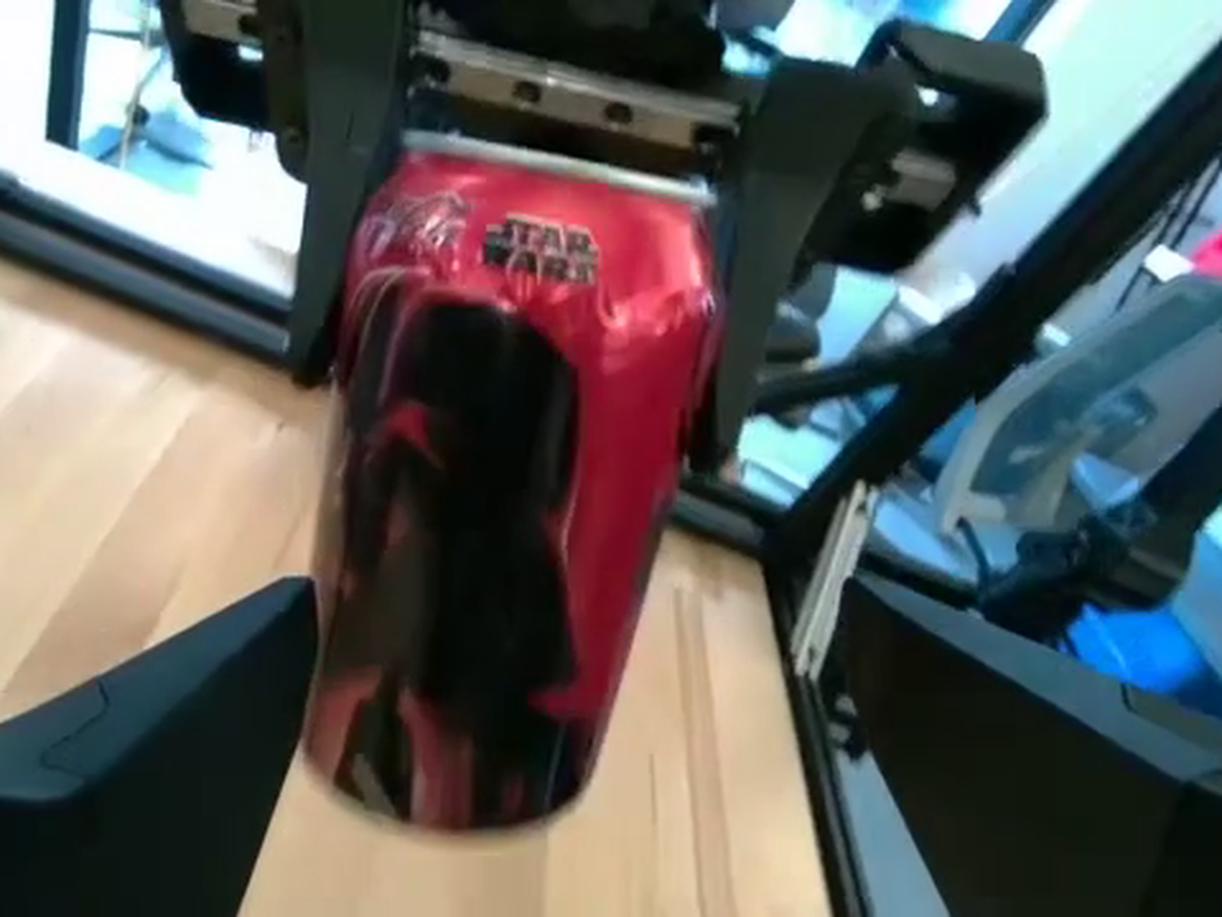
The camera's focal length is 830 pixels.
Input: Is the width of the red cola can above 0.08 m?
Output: no
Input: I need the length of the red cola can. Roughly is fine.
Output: ~0.10 m
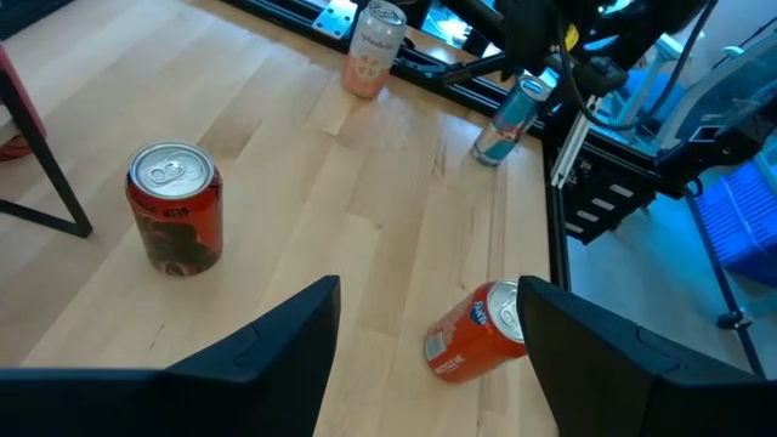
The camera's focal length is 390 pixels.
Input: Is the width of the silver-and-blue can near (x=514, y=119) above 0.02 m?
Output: yes
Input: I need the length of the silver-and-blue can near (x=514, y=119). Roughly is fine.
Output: ~0.14 m
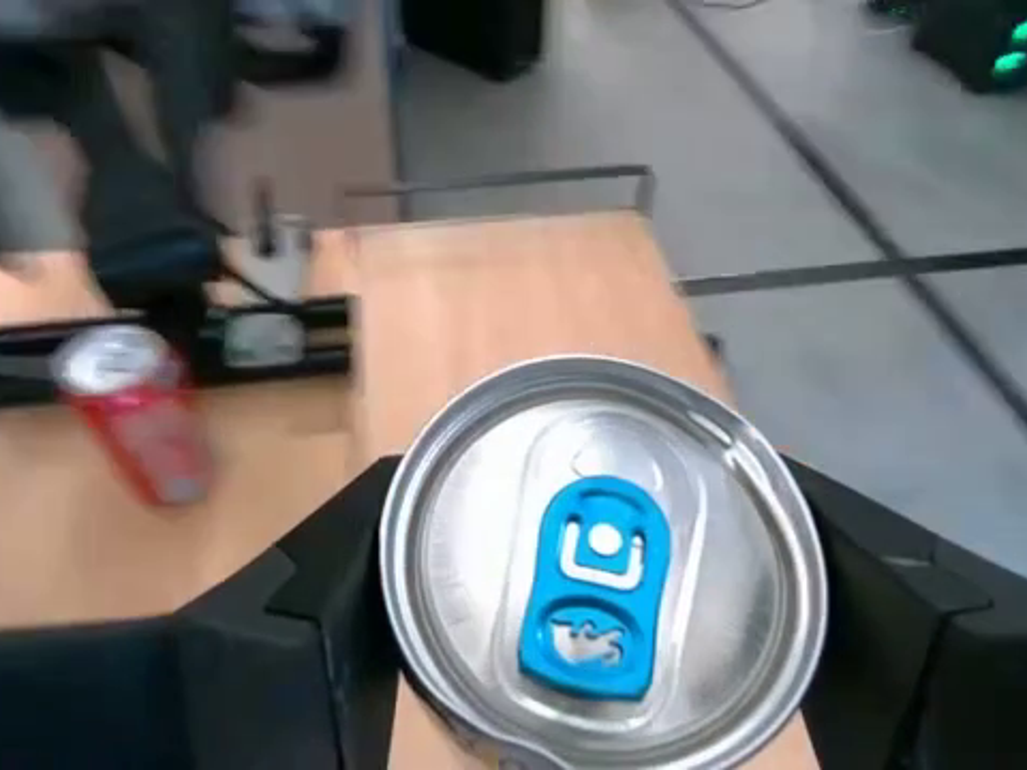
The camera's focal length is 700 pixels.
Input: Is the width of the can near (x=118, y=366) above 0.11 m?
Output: no
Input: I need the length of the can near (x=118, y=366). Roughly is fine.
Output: ~0.13 m
